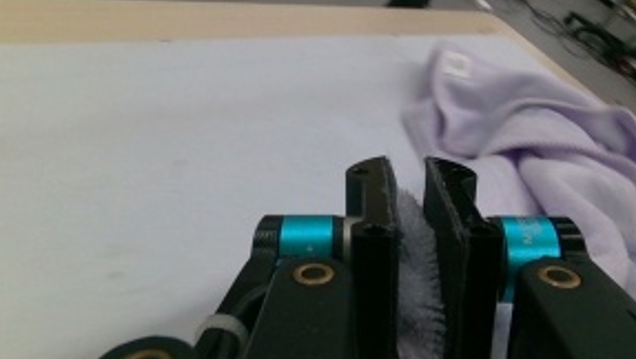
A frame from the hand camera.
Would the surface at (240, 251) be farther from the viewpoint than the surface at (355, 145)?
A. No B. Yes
A.

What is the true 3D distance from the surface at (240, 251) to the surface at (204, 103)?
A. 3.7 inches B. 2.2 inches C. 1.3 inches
A.

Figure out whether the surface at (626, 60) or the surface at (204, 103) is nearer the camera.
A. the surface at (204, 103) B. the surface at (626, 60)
A.

